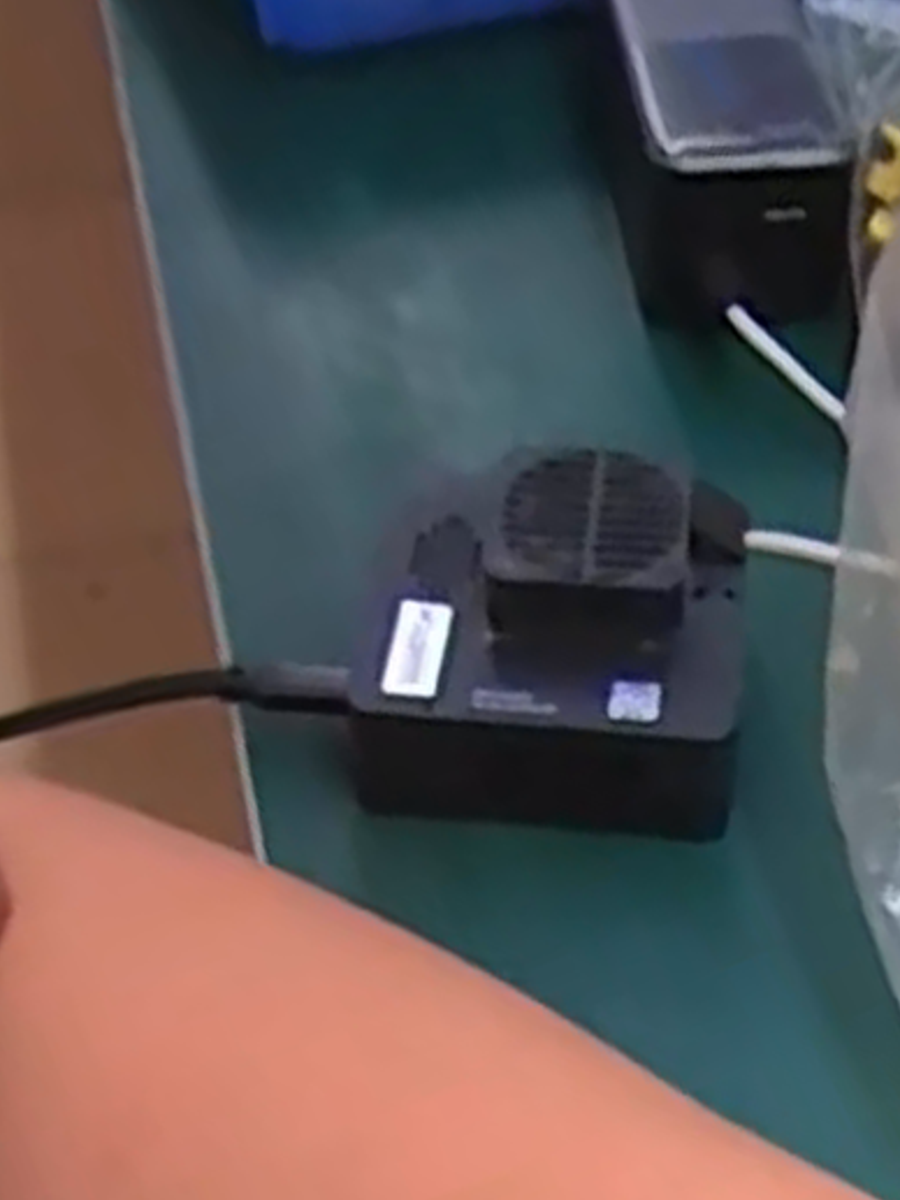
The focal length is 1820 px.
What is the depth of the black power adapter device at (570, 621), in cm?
37.8
